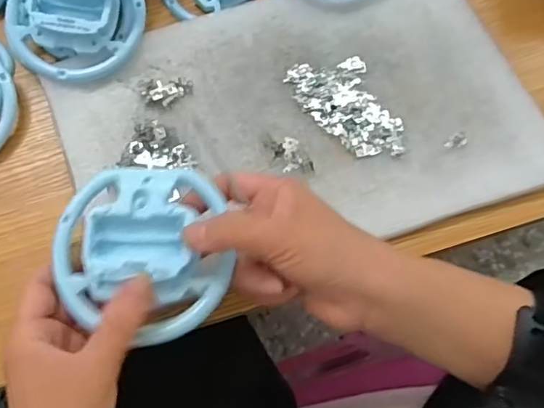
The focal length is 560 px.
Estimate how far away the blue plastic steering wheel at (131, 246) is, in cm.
31.4
